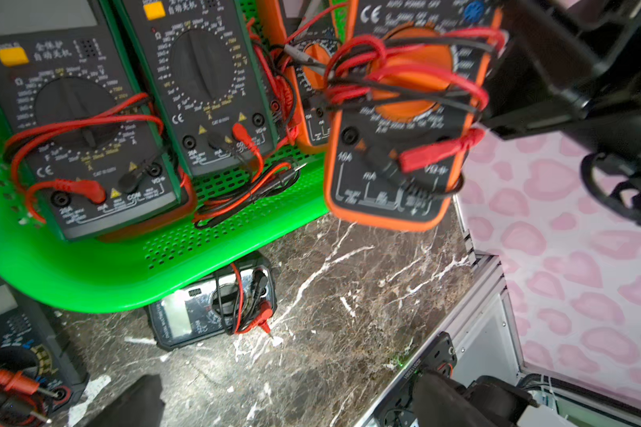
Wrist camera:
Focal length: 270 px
> To line the orange multimeter near [373, 194] up horizontally with the broad multimeter near [190, 37] in the image, which way should it not slide, right or left?
Options: right | left
right
> If a cursor that belongs on the orange multimeter near [373, 194] sat on the broad multimeter near [190, 37] instead, which way would it be off, right or left?
Options: right | left
left
> Which word, right or left, makes 'the black multimeter near [6, 324] is not to the ___ of the gripper' false from the camera's view?
Options: right | left
left
